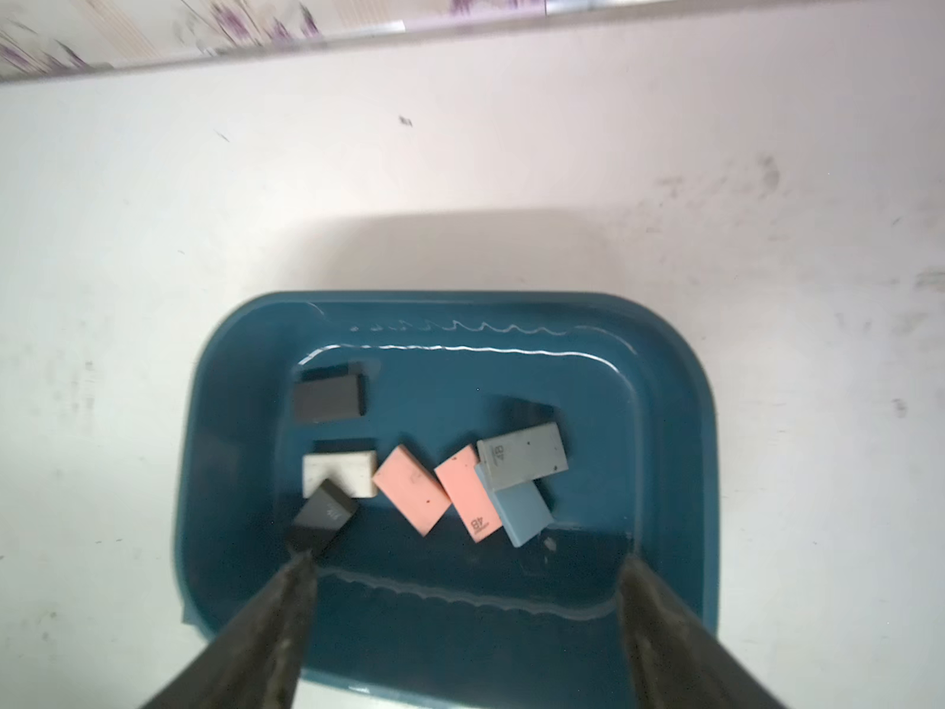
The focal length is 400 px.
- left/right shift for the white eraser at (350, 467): Left by 6.6 centimetres.
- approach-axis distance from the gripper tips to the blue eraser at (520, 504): 9.4 centimetres.
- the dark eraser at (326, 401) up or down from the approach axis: Down.
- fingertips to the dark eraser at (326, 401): 17.4 centimetres.
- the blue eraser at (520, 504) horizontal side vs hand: Right.
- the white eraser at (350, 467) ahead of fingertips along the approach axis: 12.2 centimetres.
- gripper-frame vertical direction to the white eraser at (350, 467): Down.
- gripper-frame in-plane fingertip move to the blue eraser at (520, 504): Right by 3.2 centimetres, down by 7.4 centimetres.
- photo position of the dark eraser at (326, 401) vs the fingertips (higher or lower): Higher.
